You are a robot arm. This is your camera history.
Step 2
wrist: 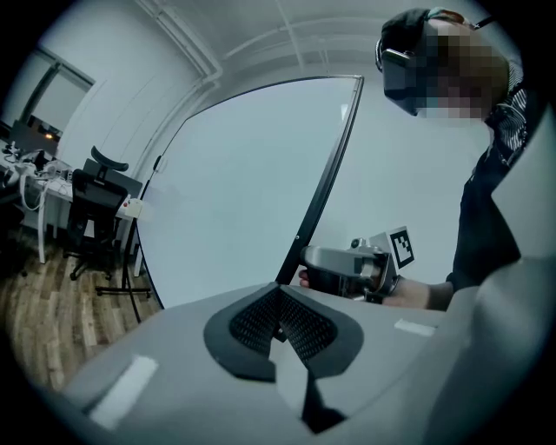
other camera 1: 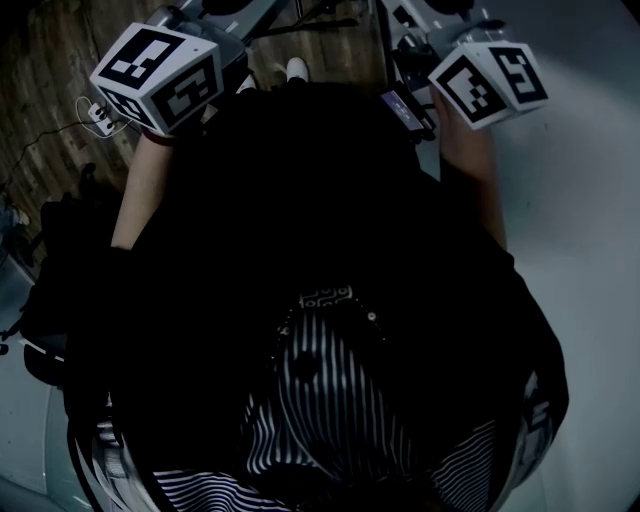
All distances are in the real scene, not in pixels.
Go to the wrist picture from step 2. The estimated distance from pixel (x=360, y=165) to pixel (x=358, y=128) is 31.7 cm.
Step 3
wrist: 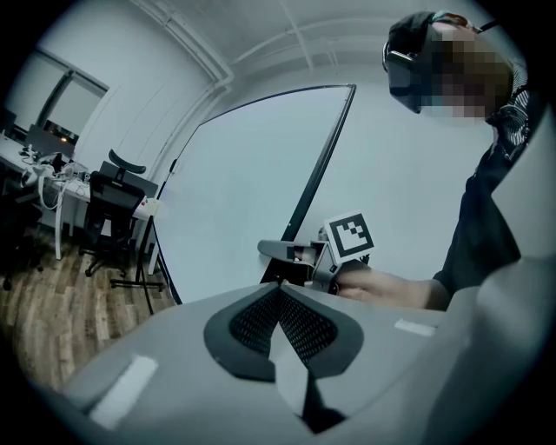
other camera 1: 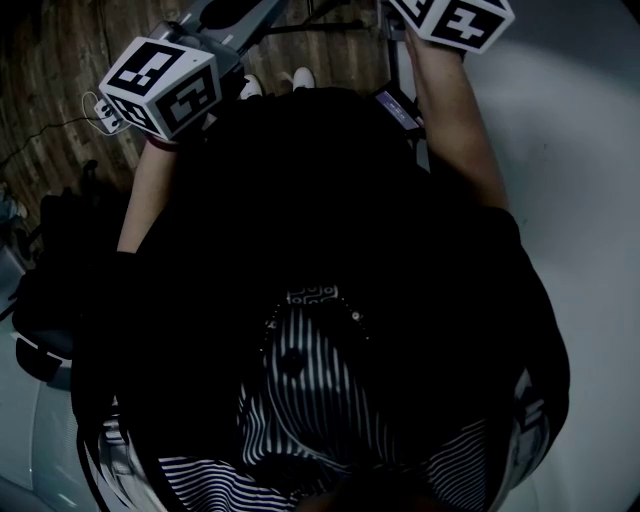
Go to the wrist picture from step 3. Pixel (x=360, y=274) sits 15.7 cm from the camera.
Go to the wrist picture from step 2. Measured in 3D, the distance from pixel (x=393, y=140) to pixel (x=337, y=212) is 62.5 cm.
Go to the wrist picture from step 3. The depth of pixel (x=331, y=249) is 16.7 cm.
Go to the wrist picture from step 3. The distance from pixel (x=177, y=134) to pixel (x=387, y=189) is 240.4 cm.
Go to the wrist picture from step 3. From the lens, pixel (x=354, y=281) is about 15.7 cm away.
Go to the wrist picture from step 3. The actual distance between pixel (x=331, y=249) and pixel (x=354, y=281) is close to 5.5 cm.
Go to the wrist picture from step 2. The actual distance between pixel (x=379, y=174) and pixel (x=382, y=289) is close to 68.4 cm.
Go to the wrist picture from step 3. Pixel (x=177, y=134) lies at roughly 136.3 cm from the camera.
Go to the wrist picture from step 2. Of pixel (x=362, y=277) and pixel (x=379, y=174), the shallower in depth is pixel (x=362, y=277).
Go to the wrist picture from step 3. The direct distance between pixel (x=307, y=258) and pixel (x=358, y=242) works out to 7.5 cm.
